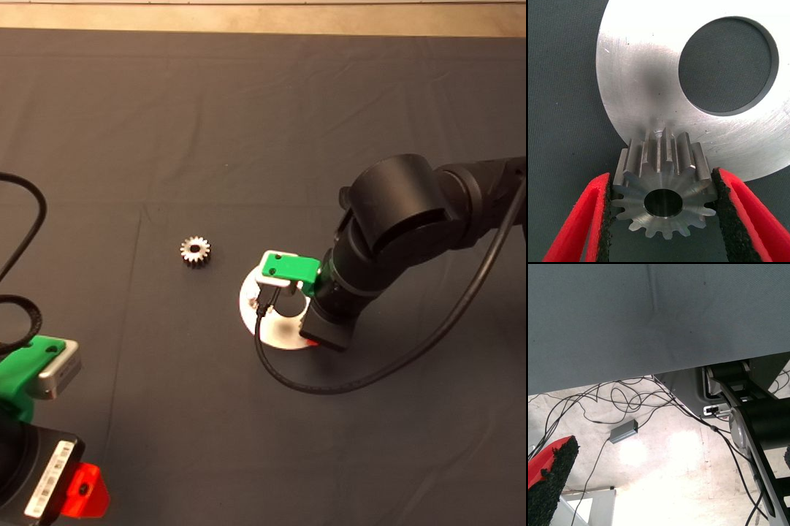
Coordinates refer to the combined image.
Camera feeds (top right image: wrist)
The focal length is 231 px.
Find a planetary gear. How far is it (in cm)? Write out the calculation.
Position in the image: (663, 193)
Edges: (662, 233), (668, 129)
Size in pixels = sqrt((668 - 662)^2 + (233 - 129)^2) = 104 px
True size: about 4.5 cm
Depth = focal length * true size / size in pixels = 231 * 4.5 / 104 = 10.0 cm
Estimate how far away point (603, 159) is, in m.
0.145
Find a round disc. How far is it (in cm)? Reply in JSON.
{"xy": [646, 53], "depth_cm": 11.7}
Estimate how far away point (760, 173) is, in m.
0.135
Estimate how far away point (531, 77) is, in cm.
13.1
